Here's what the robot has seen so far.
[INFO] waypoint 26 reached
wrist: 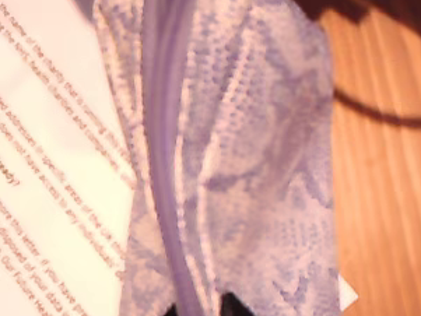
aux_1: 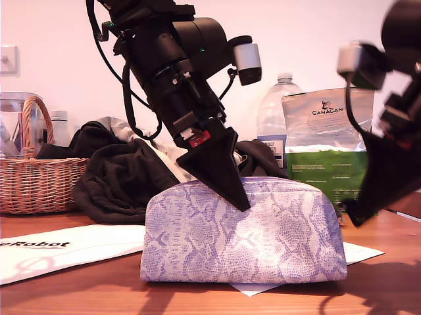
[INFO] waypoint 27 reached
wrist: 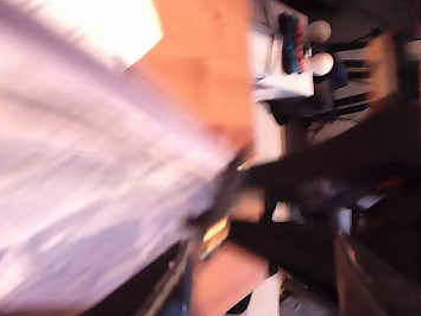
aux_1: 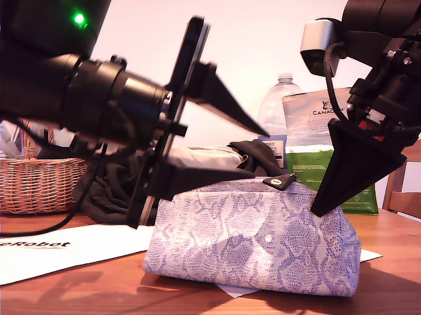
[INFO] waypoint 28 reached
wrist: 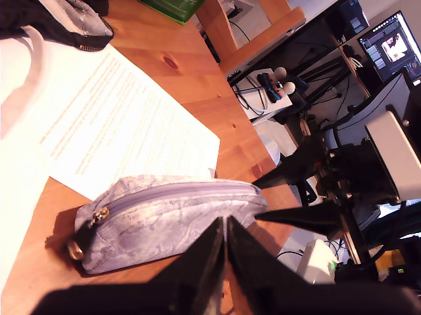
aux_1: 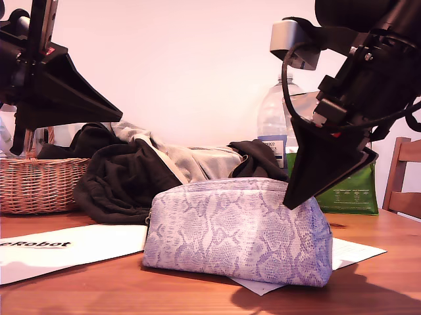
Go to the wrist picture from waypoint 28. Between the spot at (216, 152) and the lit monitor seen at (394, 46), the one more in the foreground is the spot at (216, 152).
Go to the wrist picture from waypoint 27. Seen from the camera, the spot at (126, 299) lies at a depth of 102 millimeters.
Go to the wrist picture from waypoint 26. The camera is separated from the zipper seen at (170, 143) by 115 millimeters.
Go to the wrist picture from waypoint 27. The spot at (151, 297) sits 103 millimeters from the camera.
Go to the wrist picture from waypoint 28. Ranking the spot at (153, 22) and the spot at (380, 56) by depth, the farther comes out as the spot at (380, 56).
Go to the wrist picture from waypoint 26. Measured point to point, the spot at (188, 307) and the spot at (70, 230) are 103 millimeters apart.
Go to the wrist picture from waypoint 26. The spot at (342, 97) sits 213 millimeters from the camera.
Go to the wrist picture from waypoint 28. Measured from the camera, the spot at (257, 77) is 1735 millimeters away.
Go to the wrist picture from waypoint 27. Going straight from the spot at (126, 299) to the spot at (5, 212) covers 64 millimeters.
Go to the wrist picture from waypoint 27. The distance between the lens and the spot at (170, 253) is 123 millimeters.
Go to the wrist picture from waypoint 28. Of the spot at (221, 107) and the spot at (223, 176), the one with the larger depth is the spot at (221, 107).
